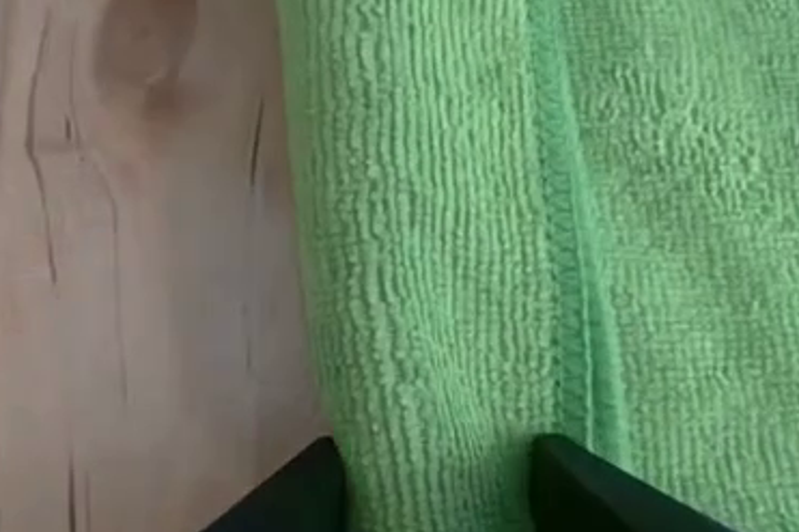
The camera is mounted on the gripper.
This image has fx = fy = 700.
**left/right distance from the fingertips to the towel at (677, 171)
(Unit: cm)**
right: 4.1 centimetres

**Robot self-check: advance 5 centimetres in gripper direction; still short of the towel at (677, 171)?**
no

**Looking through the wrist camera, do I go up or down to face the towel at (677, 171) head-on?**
up

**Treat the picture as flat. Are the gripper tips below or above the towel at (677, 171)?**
below

